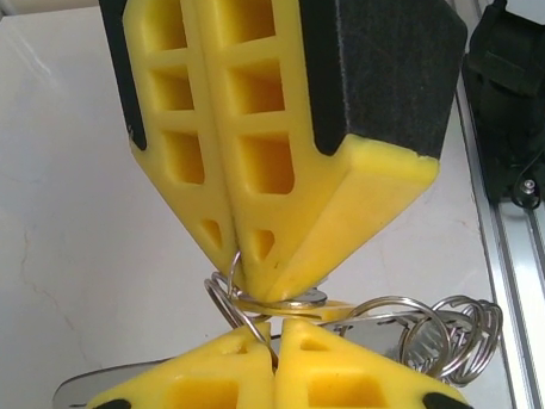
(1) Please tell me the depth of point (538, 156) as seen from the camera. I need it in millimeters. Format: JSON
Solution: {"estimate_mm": 452}
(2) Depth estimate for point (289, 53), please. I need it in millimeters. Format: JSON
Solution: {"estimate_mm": 64}
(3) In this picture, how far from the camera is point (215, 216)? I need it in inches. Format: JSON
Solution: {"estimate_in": 3.4}
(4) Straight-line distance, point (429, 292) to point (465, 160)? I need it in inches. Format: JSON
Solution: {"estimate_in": 5.9}
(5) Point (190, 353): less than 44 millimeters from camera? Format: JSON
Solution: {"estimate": false}
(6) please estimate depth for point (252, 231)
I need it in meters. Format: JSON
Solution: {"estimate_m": 0.081}
